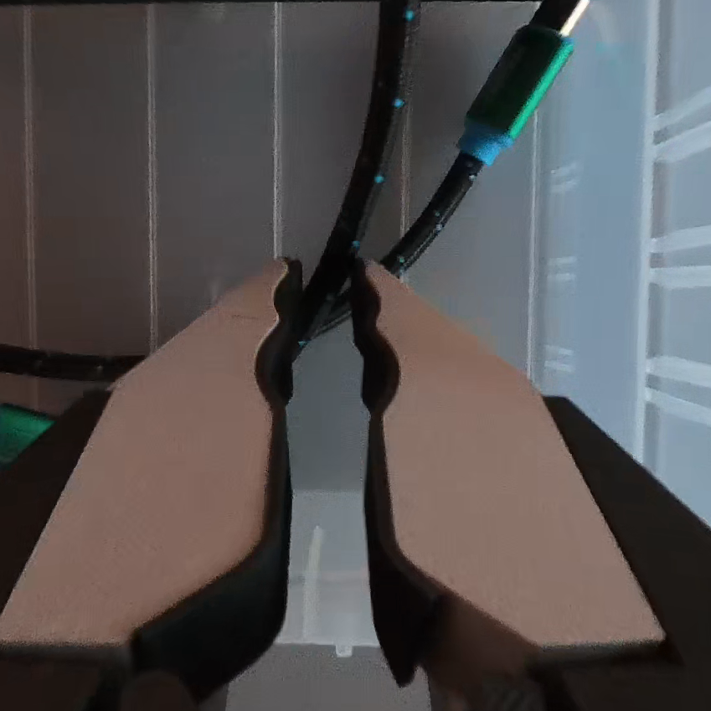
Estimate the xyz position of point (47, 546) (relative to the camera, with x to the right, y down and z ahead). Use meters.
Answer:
(-0.034, 0.020, 0.073)

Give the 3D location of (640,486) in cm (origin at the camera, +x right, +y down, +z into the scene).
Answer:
(3.4, 1.6, 8.4)

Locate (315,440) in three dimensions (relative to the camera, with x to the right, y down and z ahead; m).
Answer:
(-0.012, 0.023, 0.187)

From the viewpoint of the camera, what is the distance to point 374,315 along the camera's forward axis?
11.6 centimetres

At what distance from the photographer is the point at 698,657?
0.066 meters

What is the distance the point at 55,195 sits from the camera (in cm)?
18.1

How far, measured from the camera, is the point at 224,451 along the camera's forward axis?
0.086 m

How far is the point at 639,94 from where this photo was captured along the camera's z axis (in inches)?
5.60

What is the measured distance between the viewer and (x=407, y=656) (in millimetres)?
79

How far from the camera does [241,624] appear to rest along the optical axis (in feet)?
0.234

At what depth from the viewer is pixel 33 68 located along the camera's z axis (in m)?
0.178

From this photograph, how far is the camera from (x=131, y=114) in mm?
179
